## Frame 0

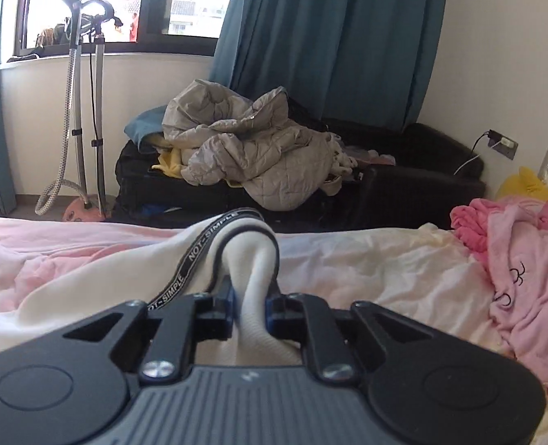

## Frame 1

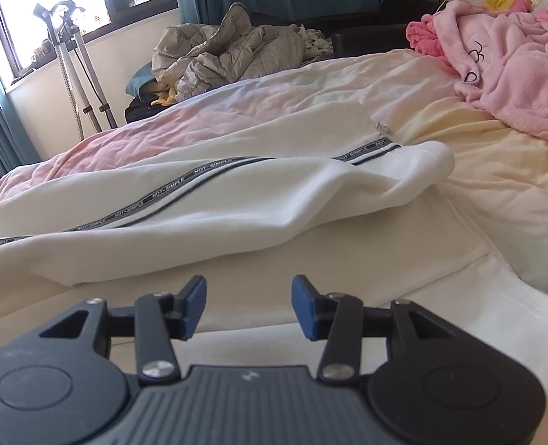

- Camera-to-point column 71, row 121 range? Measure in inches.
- 56.5 inches
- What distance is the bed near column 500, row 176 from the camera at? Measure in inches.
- 11.1 inches
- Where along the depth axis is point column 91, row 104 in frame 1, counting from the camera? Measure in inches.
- 51.8 inches
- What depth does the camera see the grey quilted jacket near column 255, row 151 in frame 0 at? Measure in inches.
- 41.1 inches
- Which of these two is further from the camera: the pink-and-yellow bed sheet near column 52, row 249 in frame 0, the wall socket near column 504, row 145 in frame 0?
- the wall socket
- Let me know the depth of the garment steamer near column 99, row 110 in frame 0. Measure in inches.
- 37.6 inches
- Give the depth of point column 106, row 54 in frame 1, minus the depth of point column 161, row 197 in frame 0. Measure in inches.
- 11.2 inches
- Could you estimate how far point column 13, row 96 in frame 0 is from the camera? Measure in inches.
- 41.1 inches
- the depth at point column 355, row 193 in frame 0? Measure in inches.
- 46.7 inches
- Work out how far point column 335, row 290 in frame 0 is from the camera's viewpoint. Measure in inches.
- 18.4 inches
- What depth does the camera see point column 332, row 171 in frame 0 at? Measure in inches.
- 46.6 inches
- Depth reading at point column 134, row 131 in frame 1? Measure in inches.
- 19.5 inches
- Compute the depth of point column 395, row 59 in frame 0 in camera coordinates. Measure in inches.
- 57.3 inches
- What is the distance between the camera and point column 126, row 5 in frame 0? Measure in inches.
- 45.8 inches
